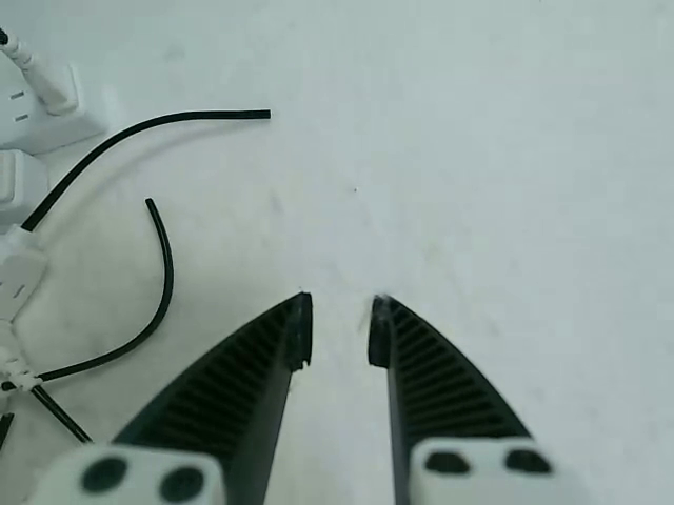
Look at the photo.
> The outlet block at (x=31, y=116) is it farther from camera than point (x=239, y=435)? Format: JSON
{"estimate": true}
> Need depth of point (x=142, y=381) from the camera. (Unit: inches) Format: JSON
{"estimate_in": 8.4}
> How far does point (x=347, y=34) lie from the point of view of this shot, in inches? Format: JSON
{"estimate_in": 9.4}
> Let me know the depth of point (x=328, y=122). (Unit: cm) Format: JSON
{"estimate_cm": 23.1}
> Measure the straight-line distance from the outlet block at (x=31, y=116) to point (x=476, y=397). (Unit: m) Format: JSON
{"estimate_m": 0.231}
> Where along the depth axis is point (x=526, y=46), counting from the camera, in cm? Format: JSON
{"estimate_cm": 23.1}
